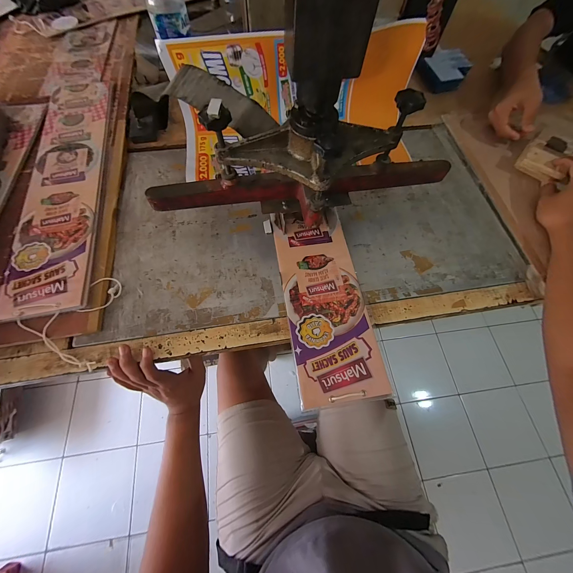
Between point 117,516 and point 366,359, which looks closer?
point 366,359

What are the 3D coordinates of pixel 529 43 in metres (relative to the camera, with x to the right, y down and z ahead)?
(0.554, -0.553, 0.549)

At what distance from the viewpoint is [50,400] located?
3.816 feet

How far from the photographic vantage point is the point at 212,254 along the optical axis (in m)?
0.42

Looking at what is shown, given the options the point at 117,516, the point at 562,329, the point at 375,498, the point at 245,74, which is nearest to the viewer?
the point at 562,329

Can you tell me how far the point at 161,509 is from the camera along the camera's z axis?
361 millimetres

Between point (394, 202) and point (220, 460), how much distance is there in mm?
661

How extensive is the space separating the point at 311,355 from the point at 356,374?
6.8 cm

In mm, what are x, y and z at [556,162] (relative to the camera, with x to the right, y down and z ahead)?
(534, -245, 476)

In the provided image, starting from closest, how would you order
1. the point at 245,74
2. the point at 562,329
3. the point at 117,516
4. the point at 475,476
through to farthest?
the point at 562,329 < the point at 245,74 < the point at 117,516 < the point at 475,476

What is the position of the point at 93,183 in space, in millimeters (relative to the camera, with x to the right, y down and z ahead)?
(-362, -193, 453)

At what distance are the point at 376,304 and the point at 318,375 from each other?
5.97 inches

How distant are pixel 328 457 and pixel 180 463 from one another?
0.938 ft

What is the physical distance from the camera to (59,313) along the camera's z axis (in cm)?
35.2

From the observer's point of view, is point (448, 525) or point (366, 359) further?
point (448, 525)

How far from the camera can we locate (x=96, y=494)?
1.01 meters

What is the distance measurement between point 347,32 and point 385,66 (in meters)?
0.36

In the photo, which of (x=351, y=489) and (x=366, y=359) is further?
(x=351, y=489)

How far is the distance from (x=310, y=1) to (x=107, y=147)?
19.44 inches

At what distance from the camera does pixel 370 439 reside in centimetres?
47.0

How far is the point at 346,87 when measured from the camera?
0.51 meters

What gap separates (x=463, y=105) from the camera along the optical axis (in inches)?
24.13

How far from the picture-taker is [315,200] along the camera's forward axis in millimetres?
339
